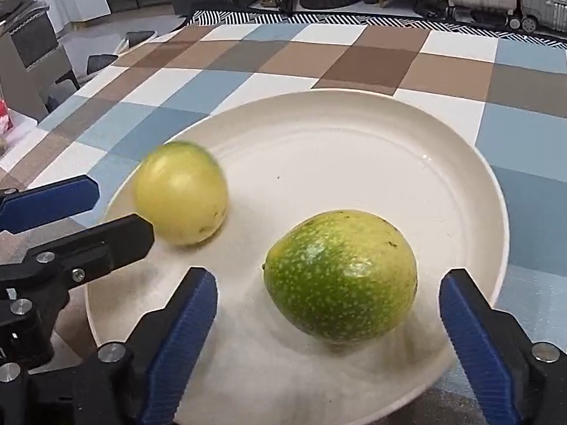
[request] If I poke the yellow-green fruit seen at (181, 193) on its left side, will it slide toward the centre of the photo?
[reply] yes
[request] A curtain drawn across the picture starting from the right side would cover which first, the greener speckled fruit seen at (339, 275) or the yellow-green fruit seen at (181, 193)?
[reply] the greener speckled fruit
